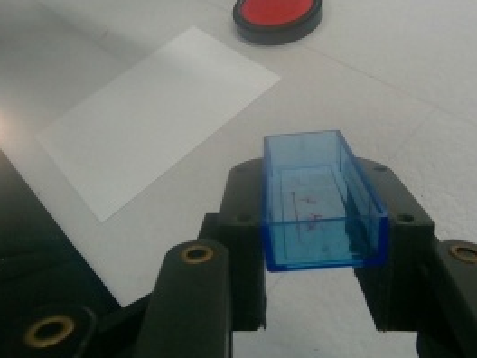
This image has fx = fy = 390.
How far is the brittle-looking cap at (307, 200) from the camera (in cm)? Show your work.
Real size ≈ 2.4 cm
Endpoints: (263, 203), (376, 197)
Size in the image = √((376 − 263)² + (203 − 197)²) = 113 px
Distance from the camera = focal length × real size / size in the image = 390 × 2.4 / 113 = 8.3 cm
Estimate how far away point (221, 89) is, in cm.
27.2
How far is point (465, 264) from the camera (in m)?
0.068
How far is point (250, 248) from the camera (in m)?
0.077
